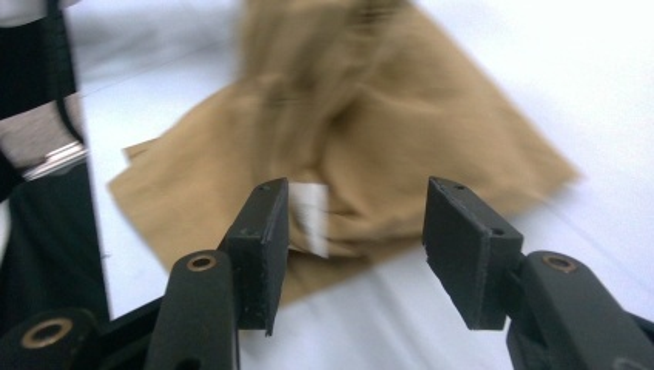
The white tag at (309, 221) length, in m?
0.030 meters
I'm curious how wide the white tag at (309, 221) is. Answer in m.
0.013 meters
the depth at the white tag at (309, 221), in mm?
144 millimeters
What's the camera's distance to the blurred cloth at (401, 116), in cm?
15.9 centimeters
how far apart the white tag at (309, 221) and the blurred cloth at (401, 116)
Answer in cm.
6.6 centimeters
